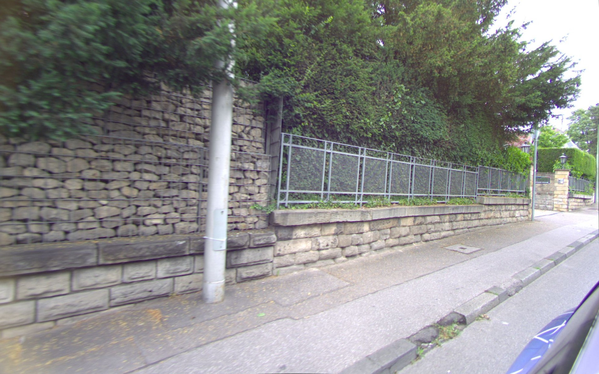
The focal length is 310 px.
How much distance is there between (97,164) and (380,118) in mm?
4619

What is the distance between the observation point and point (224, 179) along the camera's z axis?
154 inches

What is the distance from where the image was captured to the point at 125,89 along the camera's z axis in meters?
3.08

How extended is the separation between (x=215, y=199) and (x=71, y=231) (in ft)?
4.46

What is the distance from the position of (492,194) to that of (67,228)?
10214mm

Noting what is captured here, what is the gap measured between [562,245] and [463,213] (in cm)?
211

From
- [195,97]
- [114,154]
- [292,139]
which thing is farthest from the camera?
[292,139]

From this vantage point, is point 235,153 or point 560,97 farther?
point 560,97

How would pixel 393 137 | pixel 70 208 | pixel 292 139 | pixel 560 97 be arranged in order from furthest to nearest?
pixel 560 97 → pixel 393 137 → pixel 292 139 → pixel 70 208

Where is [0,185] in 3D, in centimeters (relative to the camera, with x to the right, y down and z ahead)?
(-252, 2, 265)

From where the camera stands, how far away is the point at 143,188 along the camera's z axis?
334 cm

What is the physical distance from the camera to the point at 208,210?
3386 millimetres

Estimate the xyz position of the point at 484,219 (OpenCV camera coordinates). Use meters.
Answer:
(5.40, 0.99, 8.85)

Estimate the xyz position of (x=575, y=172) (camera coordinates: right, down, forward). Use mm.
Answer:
(14957, -544, 16572)

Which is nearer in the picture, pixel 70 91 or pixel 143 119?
pixel 70 91

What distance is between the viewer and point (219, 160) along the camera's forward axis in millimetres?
3318

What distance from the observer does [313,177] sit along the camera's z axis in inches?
197

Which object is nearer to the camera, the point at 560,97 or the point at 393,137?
the point at 393,137

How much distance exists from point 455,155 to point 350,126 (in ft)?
13.5

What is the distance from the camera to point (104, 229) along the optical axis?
310 cm

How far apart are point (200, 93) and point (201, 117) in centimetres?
59

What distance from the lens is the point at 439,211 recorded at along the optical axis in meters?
7.05

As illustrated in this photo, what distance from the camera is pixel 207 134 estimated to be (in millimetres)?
3512
